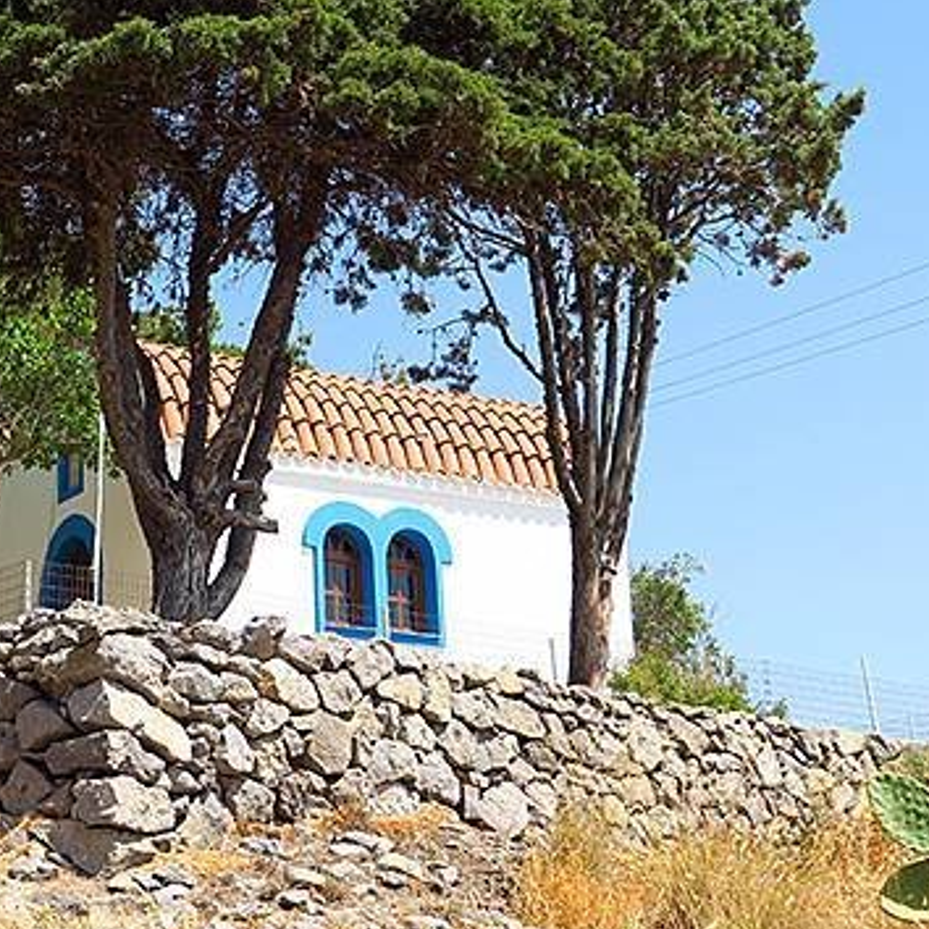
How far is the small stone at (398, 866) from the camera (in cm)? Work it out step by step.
Edge pixels: (378, 858), (425, 873)
Actual span ≈ 31.0 cm
Span in the image = √((425 − 378)² + (873 − 858)²) = 49 px
Focal length ≈ 1760 px
Distance = focal length × actual span / span in the image = 1760 × 31.0 / 49 = 1113.5 cm
